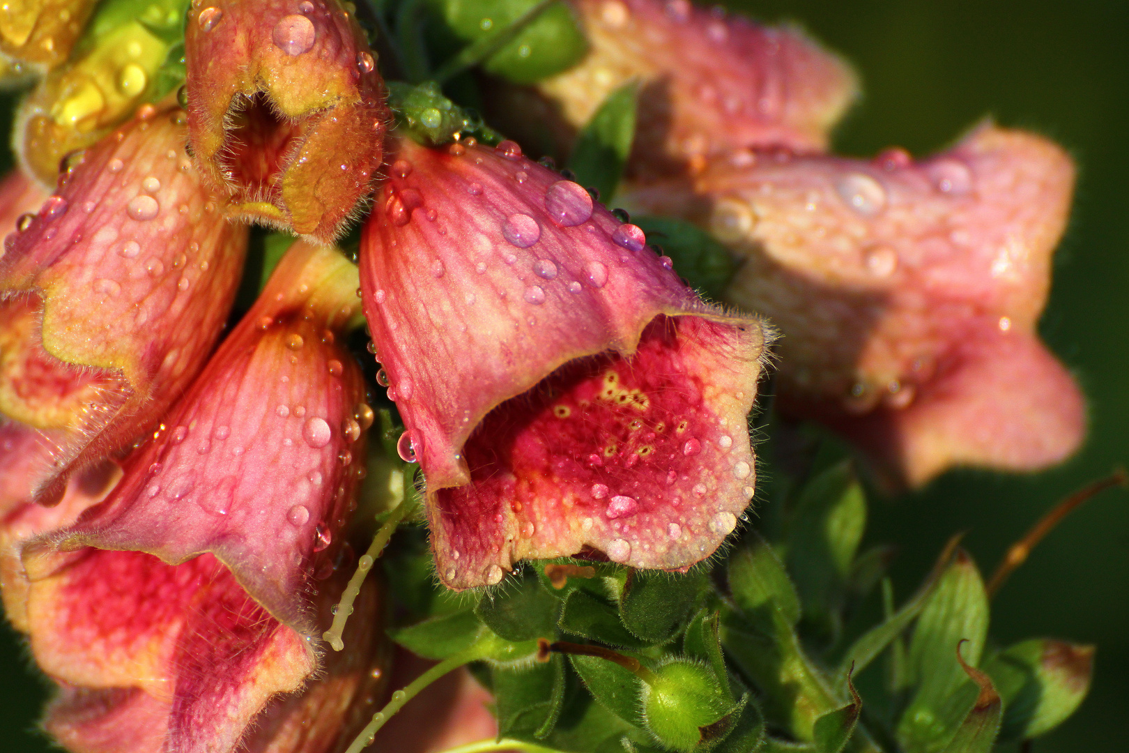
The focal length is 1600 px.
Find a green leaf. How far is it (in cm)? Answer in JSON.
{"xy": [824, 542], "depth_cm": 15.0}
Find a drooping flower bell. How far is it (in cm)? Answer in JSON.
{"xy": [906, 295], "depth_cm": 15.0}
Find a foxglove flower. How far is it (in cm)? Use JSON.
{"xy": [550, 369], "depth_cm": 10.9}
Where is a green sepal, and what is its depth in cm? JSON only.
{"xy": [606, 142], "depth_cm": 14.0}
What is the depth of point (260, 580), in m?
0.112
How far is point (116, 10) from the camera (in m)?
0.127
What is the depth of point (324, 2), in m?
0.116
